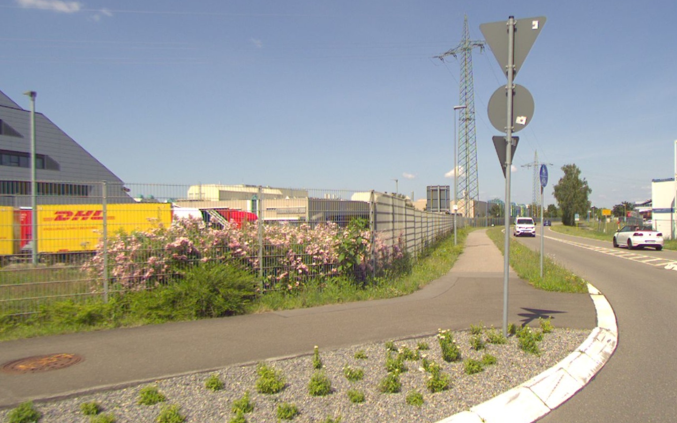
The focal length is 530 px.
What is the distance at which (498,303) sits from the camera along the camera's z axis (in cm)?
917

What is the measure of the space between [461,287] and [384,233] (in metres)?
2.12

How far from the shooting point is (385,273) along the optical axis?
11929 millimetres

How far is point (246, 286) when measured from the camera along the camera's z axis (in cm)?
893

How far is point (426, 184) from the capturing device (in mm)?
47474

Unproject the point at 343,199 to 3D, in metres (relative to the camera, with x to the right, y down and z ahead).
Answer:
(0.12, -0.22, 10.67)

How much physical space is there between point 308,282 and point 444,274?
611 centimetres

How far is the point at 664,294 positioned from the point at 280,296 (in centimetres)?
788

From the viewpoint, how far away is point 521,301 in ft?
31.4

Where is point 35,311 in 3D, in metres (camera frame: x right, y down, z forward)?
(-4.27, 1.38, 7.96)

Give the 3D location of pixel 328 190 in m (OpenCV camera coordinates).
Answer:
(-0.18, -0.39, 10.47)

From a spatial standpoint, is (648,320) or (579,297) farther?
(579,297)

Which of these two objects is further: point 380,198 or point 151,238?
point 380,198

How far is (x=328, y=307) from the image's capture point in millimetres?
8942

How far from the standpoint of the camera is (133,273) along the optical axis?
8.81 metres

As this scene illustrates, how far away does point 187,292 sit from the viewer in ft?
27.9

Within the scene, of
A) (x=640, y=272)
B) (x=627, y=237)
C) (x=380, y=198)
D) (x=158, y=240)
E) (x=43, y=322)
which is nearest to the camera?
(x=43, y=322)

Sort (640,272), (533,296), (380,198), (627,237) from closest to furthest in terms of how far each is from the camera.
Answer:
(533,296)
(380,198)
(640,272)
(627,237)

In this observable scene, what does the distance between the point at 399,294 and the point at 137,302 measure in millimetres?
4835

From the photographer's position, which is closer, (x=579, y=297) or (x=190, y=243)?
(x=190, y=243)

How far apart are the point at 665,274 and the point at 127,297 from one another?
13.7 metres

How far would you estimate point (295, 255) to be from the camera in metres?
10.5

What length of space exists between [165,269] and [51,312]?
1.67m
